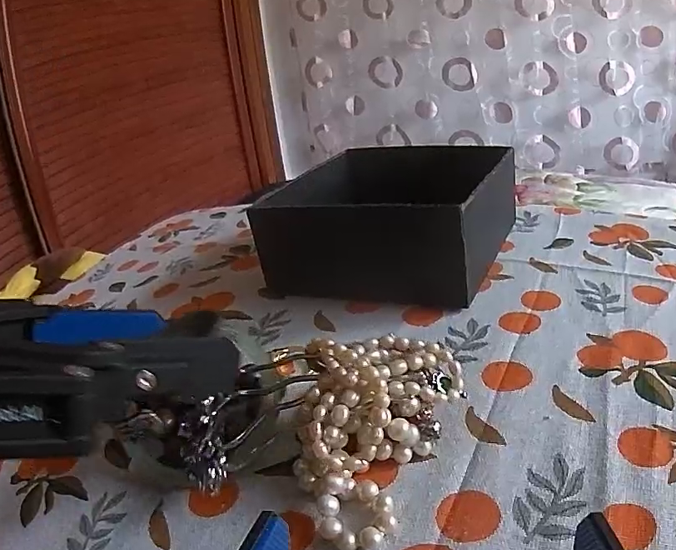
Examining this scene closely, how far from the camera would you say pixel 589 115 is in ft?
6.056

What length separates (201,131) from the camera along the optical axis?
1.284 meters

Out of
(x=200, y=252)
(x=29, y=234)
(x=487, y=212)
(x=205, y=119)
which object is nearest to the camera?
(x=487, y=212)

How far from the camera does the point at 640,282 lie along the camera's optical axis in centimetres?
25.3

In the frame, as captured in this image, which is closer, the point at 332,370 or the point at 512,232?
the point at 332,370

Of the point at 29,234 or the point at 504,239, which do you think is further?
the point at 29,234

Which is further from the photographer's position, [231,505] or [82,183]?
[82,183]

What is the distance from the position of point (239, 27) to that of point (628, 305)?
4.576ft

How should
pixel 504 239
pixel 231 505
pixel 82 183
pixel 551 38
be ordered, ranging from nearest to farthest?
1. pixel 231 505
2. pixel 504 239
3. pixel 82 183
4. pixel 551 38

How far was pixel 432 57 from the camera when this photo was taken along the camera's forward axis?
2.030m

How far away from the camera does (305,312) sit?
0.289m

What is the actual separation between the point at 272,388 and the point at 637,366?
15.4 cm

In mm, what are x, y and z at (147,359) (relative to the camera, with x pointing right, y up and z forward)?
(-56, -22, 141)

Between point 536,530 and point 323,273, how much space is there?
18.5 cm

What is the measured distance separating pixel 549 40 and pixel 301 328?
1987 millimetres

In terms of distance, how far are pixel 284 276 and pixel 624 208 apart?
1027mm

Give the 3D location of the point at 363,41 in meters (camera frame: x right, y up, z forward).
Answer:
(0.069, 1.049, 2.123)

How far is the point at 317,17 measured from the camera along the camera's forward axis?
7.046 feet

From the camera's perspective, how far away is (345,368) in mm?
176

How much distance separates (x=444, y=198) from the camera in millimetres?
357

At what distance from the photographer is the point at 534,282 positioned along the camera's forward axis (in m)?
0.270

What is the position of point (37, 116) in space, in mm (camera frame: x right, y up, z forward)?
(-586, 336, 840)

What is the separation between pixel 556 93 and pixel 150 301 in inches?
77.49
